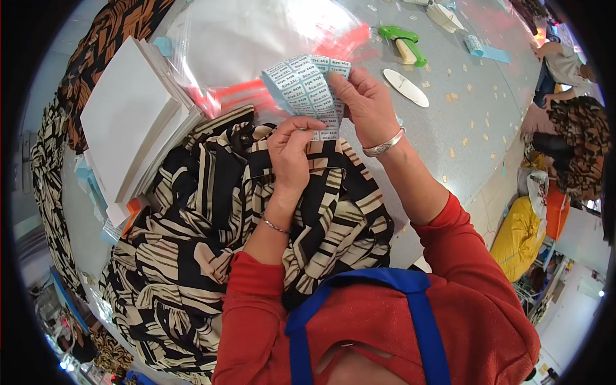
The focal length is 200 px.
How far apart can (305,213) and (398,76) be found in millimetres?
349

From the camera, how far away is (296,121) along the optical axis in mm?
248

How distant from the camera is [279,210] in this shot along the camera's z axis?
0.280 metres

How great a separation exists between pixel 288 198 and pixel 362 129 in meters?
0.137

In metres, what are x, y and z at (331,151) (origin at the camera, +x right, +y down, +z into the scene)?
(0.025, -0.070, 0.305)

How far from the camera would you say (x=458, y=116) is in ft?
1.219

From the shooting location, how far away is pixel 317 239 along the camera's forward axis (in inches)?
11.75

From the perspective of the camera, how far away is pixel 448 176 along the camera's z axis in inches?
15.83

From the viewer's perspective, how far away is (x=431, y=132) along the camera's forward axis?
0.378m

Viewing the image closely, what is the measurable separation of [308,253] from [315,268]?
0.025 meters

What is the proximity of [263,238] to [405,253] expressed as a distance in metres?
0.341

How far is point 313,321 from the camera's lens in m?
0.214

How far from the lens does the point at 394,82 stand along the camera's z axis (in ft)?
1.143

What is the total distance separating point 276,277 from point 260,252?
0.049 metres

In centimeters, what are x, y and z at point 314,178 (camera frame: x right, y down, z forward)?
(-0.1, -2.8, 30.7)

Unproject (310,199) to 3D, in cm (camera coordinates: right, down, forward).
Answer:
(-0.6, 0.5, 30.0)

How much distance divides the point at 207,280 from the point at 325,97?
329 millimetres

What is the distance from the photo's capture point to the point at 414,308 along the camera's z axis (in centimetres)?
17.5
